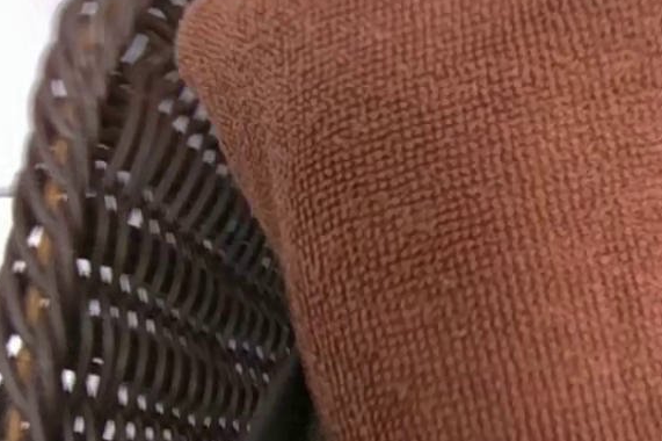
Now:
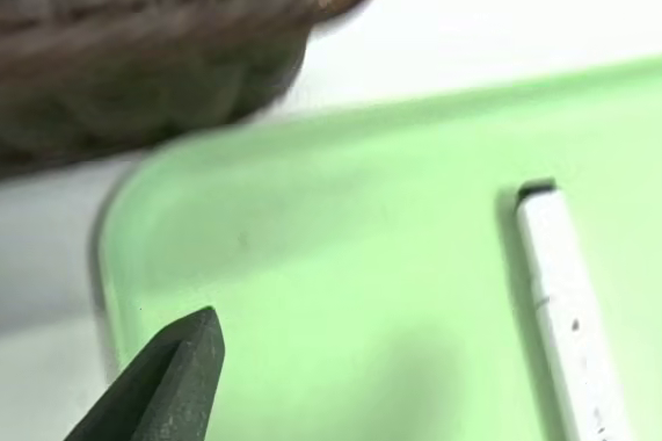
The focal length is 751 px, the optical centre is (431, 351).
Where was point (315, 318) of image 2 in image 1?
out of view
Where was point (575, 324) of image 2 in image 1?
out of view
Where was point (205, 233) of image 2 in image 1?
out of view
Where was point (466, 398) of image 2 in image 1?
out of view
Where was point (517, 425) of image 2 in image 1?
out of view
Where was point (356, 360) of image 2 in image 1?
out of view
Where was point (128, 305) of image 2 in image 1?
out of view
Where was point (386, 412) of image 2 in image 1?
out of view
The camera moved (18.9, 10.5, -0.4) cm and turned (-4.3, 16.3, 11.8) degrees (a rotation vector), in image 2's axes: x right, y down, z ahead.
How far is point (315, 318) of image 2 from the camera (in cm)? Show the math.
In image 1: out of view, so can't triangulate
Estimated depth ≈ 22.2 cm
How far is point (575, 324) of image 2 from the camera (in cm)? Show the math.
In image 1: out of view, so can't triangulate
Estimated depth ≈ 21.9 cm
